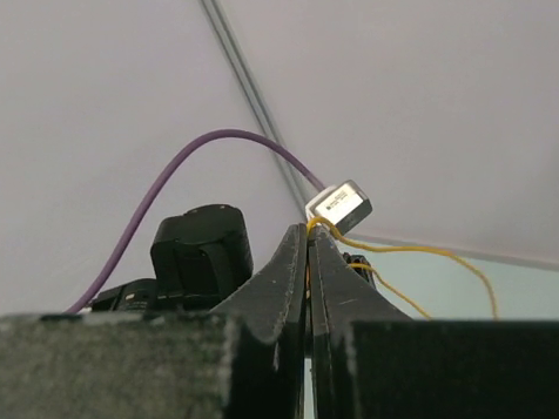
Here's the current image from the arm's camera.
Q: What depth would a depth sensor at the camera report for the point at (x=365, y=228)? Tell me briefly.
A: 109.4 centimeters, roughly.
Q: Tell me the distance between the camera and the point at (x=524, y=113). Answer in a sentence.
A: The point at (x=524, y=113) sits about 66.7 centimeters away.
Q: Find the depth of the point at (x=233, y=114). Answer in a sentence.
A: The point at (x=233, y=114) sits about 101.9 centimeters away.
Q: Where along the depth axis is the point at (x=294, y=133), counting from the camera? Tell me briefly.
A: Roughly 105.5 centimeters.
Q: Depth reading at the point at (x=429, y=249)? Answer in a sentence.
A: It's roughly 95.6 centimeters from the lens.
